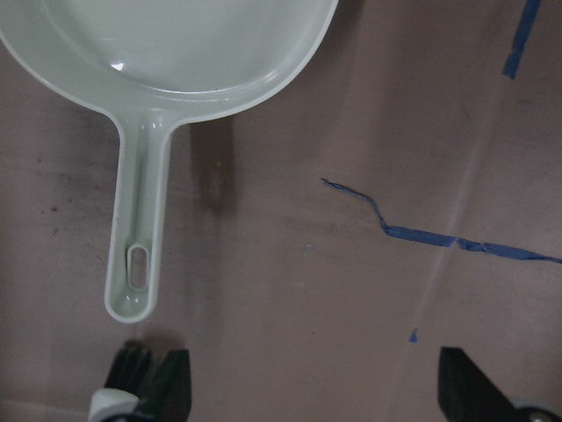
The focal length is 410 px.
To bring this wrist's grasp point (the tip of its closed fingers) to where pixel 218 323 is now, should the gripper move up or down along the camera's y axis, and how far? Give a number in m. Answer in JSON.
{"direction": "down", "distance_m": 0.044}

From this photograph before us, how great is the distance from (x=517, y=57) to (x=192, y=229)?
11.08 inches

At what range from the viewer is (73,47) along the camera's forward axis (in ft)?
0.950

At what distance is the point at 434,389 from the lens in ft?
1.286

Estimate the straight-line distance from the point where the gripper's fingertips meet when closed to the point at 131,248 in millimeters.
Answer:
147

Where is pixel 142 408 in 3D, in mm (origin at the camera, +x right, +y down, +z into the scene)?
(-38, 54, 111)

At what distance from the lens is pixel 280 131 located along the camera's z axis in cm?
31.5

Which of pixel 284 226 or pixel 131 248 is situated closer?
pixel 131 248

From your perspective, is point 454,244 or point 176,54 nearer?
point 176,54

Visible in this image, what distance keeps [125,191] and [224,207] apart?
100 millimetres

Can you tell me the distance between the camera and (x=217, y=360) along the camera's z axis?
14.99 inches

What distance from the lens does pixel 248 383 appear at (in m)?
0.389

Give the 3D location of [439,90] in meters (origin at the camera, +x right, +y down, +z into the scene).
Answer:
(0.117, -0.090, 0.306)

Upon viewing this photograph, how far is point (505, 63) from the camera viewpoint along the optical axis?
0.985 feet

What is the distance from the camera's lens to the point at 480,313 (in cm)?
36.6

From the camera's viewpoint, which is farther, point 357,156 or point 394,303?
point 394,303

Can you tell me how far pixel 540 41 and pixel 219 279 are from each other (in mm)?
309

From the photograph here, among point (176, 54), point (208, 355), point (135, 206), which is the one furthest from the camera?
point (208, 355)

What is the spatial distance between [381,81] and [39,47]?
0.763 ft

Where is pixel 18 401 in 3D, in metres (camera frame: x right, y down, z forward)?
(-0.259, 0.186, 0.395)

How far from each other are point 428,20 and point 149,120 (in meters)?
0.206

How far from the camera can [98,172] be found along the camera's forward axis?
325mm

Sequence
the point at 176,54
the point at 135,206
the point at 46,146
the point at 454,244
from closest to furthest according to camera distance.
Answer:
the point at 135,206 < the point at 176,54 < the point at 46,146 < the point at 454,244

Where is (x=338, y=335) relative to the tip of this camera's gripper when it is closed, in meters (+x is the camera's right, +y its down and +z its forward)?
(0.039, 0.056, 0.212)

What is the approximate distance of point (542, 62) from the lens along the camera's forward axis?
0.300 m

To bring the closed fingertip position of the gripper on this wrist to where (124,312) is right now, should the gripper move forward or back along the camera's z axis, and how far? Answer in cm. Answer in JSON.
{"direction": "forward", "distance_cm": 9.7}

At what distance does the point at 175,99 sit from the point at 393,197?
0.611ft
